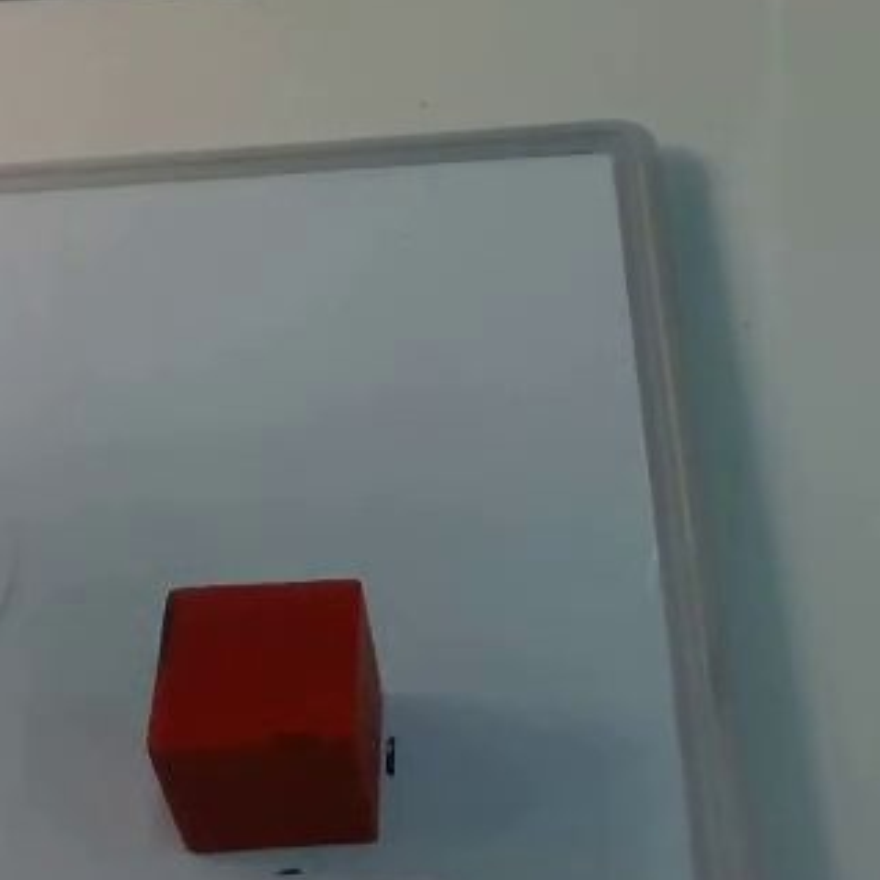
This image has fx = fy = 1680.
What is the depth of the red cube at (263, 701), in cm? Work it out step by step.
Actual size ≈ 6.7 cm
Edges: (257, 586), (271, 848)
Apparent size = √((271 − 257)² + (848 − 586)²) = 262 px
Distance from the camera = focal length × actual size ÷ apparent size = 1680 × 6.7 ÷ 262 = 43.0 cm
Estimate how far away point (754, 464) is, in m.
0.52
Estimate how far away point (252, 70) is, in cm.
68.6
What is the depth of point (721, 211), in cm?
60.7
